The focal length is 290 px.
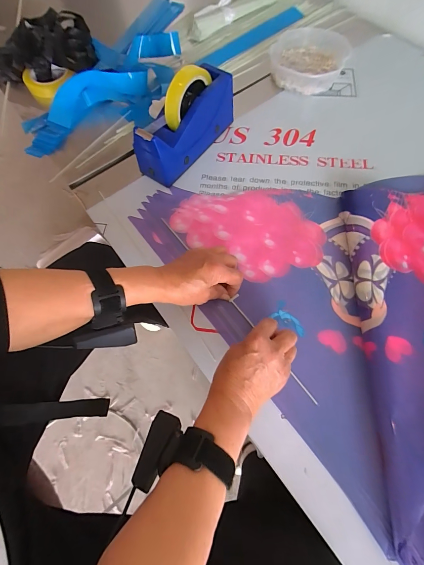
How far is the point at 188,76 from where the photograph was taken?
42.8 cm

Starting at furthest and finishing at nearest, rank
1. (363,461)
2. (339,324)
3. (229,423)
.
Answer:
(339,324), (363,461), (229,423)

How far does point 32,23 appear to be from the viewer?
24.14 inches

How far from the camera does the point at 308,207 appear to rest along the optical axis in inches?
18.79

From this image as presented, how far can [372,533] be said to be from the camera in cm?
32.6

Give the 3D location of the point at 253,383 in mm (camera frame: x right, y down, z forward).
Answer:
(46, 112, 326)

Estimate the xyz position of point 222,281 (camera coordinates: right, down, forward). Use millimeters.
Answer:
(13, -3, 381)

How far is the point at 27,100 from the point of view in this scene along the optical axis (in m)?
0.638

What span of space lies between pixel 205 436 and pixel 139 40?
2.663 feet

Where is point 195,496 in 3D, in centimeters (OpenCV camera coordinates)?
(-1.4, 17.8, 24.9)

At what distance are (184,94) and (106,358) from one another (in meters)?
0.702

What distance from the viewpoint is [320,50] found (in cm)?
59.5

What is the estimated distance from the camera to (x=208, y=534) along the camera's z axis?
0.795 ft

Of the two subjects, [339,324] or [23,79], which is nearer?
[339,324]

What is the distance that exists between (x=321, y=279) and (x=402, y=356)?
13.9 cm

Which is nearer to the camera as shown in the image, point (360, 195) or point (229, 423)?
point (229, 423)

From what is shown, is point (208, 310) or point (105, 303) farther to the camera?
point (208, 310)

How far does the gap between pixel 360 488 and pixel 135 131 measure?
0.555 m

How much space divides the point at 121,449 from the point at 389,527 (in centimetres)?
63.7

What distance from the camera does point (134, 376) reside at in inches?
32.78

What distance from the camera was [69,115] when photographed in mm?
571

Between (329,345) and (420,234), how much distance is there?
22.8 cm

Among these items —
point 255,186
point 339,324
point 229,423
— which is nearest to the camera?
point 229,423
